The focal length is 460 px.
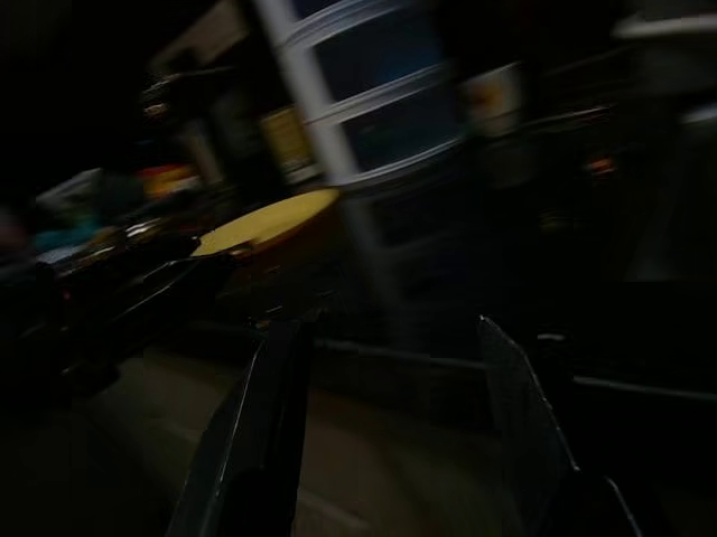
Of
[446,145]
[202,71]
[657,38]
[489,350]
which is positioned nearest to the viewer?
[489,350]

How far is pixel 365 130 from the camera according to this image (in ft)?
1.963

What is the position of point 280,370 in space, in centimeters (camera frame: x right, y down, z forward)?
(-1.4, 2.0, 8.3)

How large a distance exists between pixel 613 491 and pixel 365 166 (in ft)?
1.899

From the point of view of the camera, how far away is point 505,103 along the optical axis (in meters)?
0.606

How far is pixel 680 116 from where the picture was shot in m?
0.428

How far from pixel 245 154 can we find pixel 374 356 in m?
0.697

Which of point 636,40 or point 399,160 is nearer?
point 636,40

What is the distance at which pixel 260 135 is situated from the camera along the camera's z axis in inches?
33.96

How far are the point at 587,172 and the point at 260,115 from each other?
666 mm

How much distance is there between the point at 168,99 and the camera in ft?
2.550

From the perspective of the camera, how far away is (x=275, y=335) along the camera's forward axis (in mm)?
94

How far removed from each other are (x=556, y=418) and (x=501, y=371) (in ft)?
0.073

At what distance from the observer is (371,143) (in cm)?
60.7

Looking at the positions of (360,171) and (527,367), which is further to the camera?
(360,171)

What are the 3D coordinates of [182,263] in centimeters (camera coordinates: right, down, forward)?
(-8.7, 0.1, 22.4)

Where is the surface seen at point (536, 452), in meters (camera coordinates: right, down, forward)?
(0.030, 0.033, 0.076)

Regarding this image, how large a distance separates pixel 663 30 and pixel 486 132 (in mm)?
229

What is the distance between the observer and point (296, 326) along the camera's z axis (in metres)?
0.098

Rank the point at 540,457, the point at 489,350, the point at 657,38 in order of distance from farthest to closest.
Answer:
the point at 657,38, the point at 489,350, the point at 540,457

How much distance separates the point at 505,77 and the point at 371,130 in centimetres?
19.1

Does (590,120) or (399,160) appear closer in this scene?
(590,120)

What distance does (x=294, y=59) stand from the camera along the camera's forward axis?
0.584 meters
